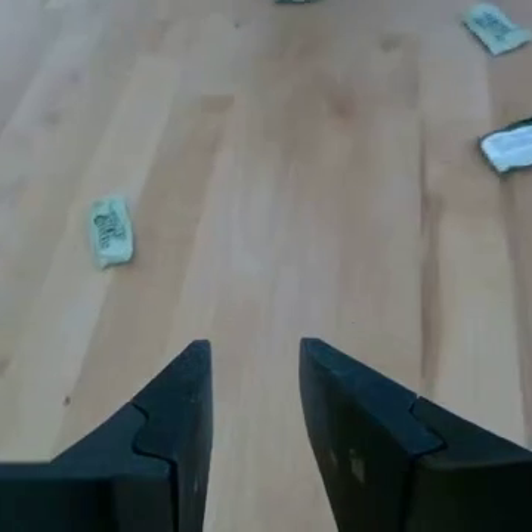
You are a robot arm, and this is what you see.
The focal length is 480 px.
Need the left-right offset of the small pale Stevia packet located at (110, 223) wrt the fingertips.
For the small pale Stevia packet located at (110, 223): 7.8 centimeters to the left.
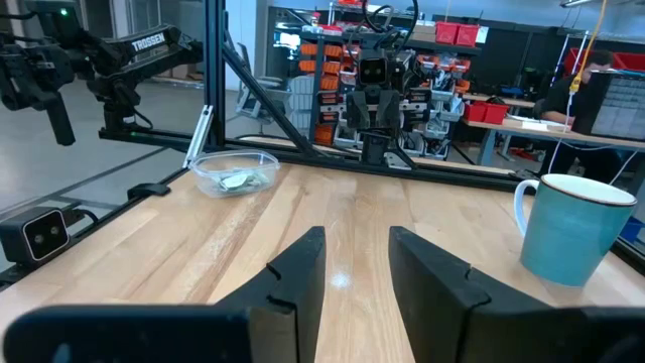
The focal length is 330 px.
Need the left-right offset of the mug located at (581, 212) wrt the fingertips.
For the mug located at (581, 212): 27.8 centimeters to the right.
